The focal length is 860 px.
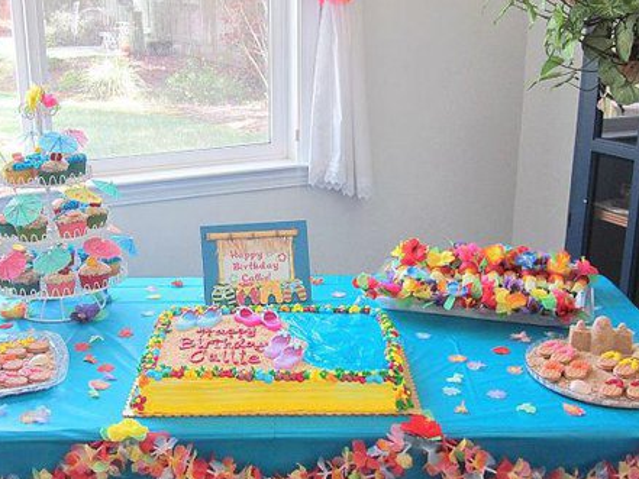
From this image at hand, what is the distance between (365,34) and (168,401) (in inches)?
63.6

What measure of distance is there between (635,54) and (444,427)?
100 centimetres

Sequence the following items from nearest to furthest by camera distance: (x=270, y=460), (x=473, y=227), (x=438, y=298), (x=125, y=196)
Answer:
(x=270, y=460) → (x=438, y=298) → (x=125, y=196) → (x=473, y=227)

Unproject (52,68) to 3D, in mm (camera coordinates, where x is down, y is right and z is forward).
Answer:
(-489, -763, 2437)

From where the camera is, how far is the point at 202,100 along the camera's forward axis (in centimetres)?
268

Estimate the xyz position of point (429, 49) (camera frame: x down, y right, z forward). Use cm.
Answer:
(-63, 37, 288)

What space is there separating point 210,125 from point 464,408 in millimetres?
1477

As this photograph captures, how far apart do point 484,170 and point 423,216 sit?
0.93ft

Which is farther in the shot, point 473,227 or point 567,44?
point 473,227

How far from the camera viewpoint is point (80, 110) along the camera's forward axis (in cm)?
251

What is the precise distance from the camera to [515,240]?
3199 mm

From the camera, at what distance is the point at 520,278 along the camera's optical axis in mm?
1954

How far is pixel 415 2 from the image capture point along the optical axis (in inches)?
111

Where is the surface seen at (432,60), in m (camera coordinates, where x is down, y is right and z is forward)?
(-0.60, 0.38, 2.90)

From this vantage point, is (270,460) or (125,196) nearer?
(270,460)

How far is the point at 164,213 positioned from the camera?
2.60 metres

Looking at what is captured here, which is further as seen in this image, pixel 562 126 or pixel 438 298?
pixel 562 126

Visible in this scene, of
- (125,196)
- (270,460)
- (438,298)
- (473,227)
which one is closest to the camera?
(270,460)

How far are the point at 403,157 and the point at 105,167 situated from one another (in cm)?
101

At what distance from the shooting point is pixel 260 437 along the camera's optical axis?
1.48 meters

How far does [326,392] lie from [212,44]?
1457 millimetres

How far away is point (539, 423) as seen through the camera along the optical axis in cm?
151

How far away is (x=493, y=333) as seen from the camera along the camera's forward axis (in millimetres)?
1873
